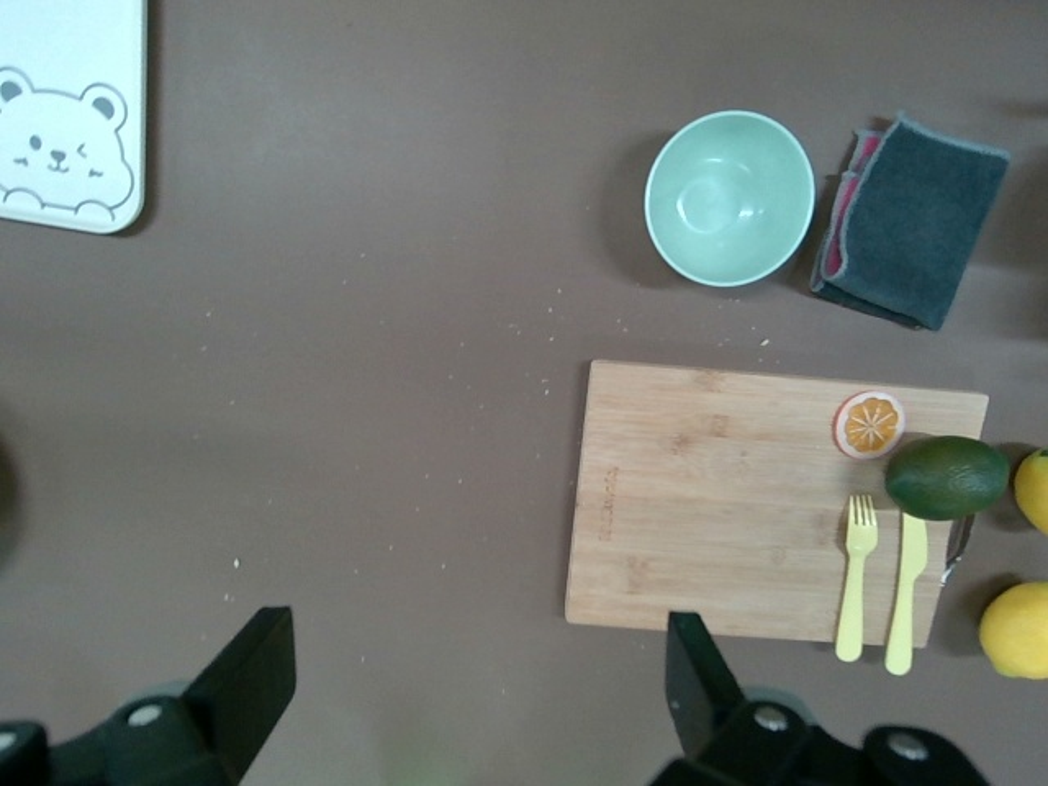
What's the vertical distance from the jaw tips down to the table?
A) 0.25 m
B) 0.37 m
B
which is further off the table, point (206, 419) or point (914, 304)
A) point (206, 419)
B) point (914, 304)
B
